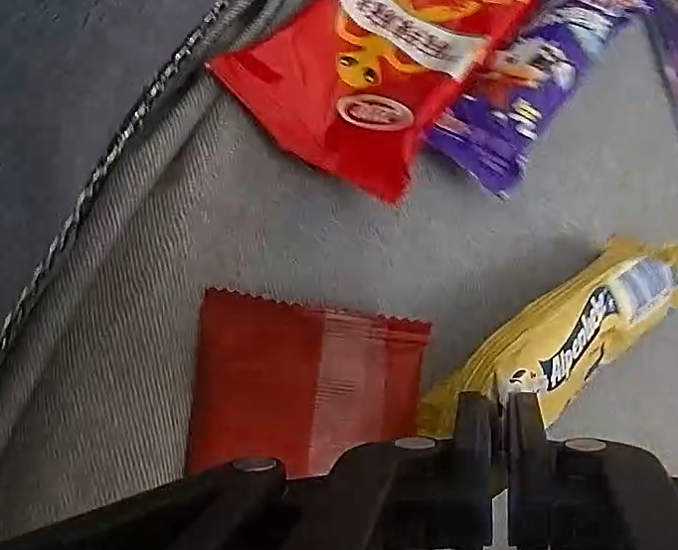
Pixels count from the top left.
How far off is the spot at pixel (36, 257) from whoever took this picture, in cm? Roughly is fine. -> I'd say 14cm.
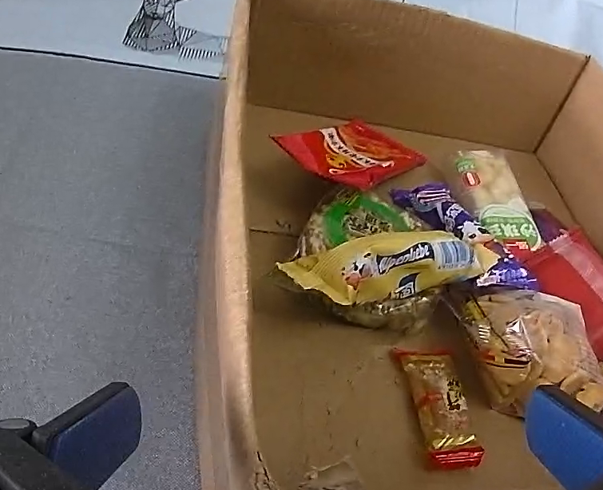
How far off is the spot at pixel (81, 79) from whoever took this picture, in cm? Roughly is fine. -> I'd say 45cm.
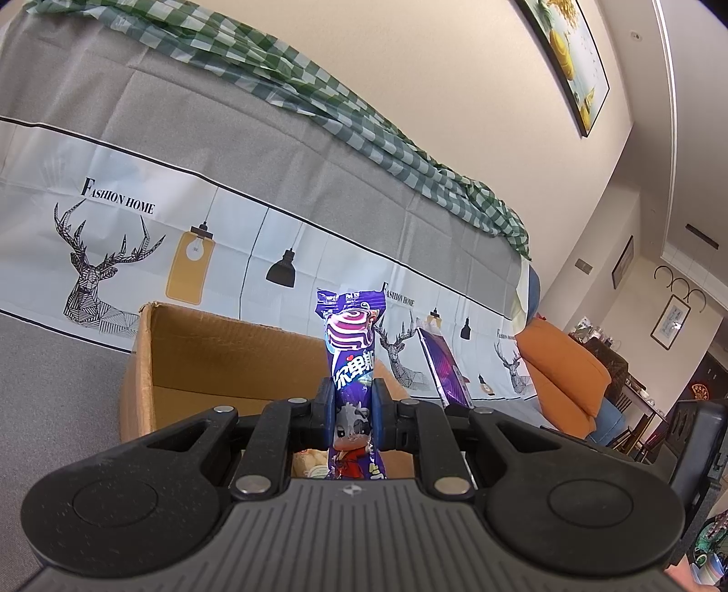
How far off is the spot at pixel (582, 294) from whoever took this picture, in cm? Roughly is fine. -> I'd say 260cm.
